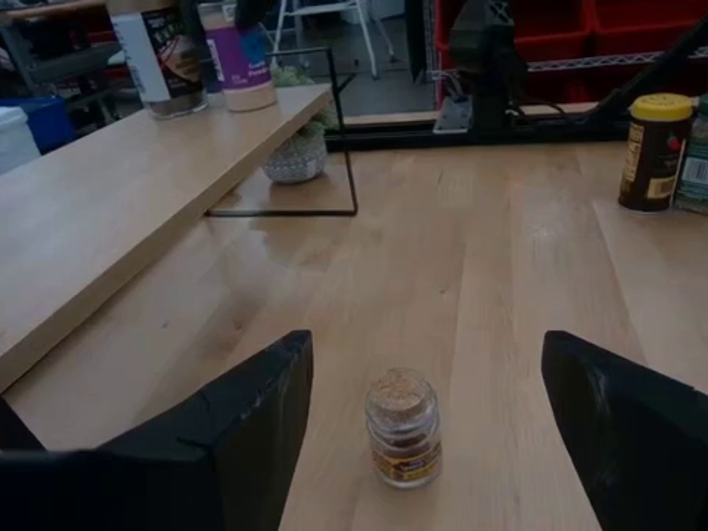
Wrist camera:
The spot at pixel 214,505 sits 6 cm from the camera.
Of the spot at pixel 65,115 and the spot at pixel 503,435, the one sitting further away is the spot at pixel 65,115.
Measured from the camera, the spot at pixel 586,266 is 40 cm away.
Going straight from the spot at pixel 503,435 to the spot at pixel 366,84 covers 386 cm.
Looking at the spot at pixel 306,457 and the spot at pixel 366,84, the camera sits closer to the spot at pixel 306,457.
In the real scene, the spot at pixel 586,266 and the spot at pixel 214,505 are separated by 41 cm, point to point.
